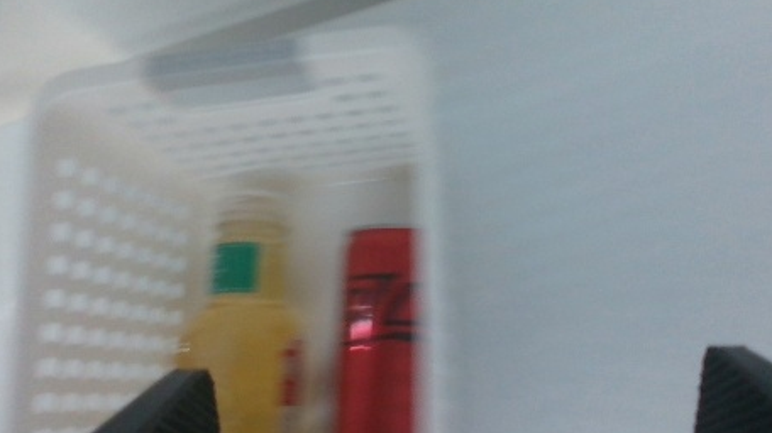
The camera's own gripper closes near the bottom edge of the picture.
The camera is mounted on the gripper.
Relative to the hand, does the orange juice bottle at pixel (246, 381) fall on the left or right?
left

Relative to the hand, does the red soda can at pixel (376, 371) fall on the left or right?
left

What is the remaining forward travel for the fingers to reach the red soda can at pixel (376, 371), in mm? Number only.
218

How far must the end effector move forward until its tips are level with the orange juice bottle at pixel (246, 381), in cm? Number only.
21.5

